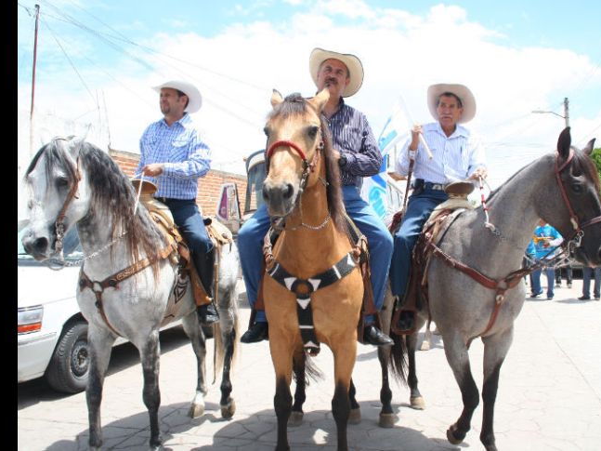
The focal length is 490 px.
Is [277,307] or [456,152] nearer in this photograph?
[277,307]

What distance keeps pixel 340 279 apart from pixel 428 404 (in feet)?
8.46

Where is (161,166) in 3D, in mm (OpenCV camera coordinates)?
(-1172, -493, 4161)

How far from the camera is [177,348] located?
7.99m

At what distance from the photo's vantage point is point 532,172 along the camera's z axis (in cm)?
343

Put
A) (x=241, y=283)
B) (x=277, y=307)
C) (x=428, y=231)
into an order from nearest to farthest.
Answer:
(x=277, y=307), (x=428, y=231), (x=241, y=283)

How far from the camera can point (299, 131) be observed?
2.69m

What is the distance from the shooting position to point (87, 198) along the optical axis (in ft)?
11.7

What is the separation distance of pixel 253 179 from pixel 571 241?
809 cm

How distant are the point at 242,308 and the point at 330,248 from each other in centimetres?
917

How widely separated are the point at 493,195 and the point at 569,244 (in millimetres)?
720

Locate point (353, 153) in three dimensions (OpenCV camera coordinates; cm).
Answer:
(38, -51, 348)

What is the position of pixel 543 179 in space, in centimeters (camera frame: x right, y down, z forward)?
(169, -32, 335)

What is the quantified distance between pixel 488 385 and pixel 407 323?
791mm

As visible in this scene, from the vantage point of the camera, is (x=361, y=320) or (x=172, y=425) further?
(x=172, y=425)

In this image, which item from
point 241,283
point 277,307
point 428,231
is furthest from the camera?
point 241,283

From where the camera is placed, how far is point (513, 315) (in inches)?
141

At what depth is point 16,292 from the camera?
3.03 metres

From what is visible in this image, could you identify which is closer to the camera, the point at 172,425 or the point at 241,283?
the point at 172,425

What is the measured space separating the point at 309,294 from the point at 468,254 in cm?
132

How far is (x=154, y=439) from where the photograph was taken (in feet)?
12.4

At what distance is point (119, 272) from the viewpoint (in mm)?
3667

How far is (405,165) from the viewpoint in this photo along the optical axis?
4375 mm
